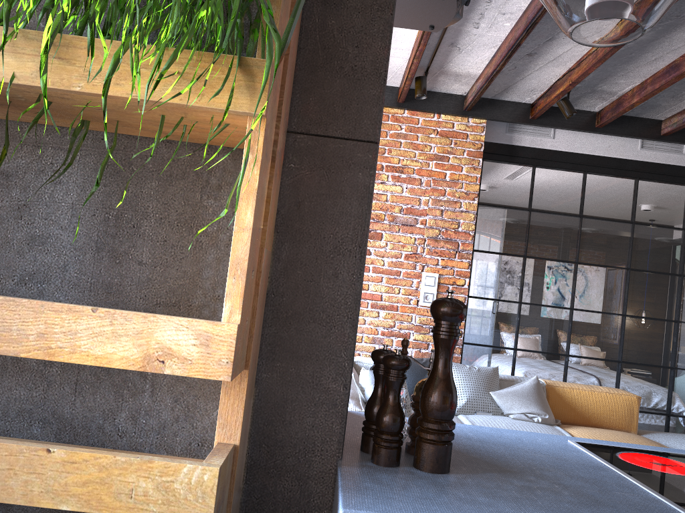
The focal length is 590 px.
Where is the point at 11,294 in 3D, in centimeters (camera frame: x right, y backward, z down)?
(-51, -92, 5)

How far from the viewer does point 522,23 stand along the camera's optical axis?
3.19 metres

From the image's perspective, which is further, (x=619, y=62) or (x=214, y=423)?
(x=619, y=62)

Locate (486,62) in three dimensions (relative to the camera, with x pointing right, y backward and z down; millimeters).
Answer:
(955, -3932, -1313)

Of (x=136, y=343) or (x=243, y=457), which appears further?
(x=243, y=457)

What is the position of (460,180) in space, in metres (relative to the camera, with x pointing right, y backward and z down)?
(0.92, -4.60, -0.62)

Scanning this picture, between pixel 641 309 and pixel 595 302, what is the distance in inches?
14.9

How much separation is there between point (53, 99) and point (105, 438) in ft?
1.65

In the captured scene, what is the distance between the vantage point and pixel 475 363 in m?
4.73

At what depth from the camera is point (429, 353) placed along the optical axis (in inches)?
178

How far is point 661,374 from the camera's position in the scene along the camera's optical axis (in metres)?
4.76

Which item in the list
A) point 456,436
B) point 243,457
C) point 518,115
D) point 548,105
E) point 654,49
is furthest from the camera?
point 518,115

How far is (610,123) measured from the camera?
4.60m

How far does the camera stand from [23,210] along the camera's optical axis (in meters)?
0.93

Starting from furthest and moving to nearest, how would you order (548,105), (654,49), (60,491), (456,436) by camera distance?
1. (548,105)
2. (654,49)
3. (456,436)
4. (60,491)

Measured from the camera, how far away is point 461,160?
4607mm

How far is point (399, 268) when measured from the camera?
15.0 ft

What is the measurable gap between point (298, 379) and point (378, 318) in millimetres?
3636

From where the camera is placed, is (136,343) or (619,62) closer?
(136,343)

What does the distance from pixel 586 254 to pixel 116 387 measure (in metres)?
4.53

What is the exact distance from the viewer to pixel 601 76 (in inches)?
155

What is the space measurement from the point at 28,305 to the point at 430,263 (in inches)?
157

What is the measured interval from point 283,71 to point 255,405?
50cm
